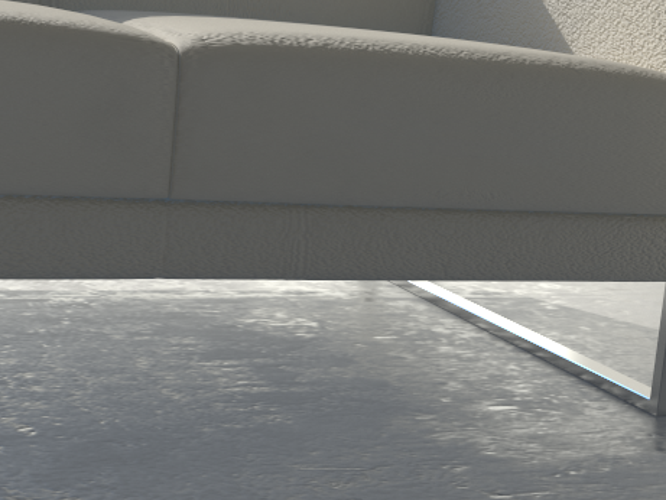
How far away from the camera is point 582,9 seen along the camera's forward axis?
151 centimetres

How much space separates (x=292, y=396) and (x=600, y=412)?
34 centimetres

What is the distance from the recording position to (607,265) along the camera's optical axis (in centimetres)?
131

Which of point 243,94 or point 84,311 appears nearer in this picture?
point 243,94

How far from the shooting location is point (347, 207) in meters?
1.18

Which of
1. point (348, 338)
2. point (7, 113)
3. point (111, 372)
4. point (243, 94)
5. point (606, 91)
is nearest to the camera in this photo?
point (7, 113)

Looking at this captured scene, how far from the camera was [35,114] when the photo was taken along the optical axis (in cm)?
103

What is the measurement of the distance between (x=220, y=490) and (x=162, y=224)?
23cm

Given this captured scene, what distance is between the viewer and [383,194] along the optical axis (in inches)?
46.1

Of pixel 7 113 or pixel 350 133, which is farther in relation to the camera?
pixel 350 133

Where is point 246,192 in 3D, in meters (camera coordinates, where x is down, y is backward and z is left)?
(-0.05, -1.12, 0.08)

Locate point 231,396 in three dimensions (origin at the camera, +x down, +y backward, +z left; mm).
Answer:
(150, -1321, 103)

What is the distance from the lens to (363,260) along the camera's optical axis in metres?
1.19

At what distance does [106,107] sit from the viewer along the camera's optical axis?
1.05 meters

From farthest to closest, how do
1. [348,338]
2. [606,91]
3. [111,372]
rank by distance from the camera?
[348,338] > [111,372] > [606,91]

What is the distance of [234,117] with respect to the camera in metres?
1.10

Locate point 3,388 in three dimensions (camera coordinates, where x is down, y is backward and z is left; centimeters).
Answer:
(14, -128, 33)

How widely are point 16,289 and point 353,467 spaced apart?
708mm

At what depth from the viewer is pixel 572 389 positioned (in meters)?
1.47

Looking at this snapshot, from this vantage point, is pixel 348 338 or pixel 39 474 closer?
pixel 39 474

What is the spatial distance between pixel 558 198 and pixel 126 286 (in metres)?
0.73

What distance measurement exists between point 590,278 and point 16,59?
0.62 m

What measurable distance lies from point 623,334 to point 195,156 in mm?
876
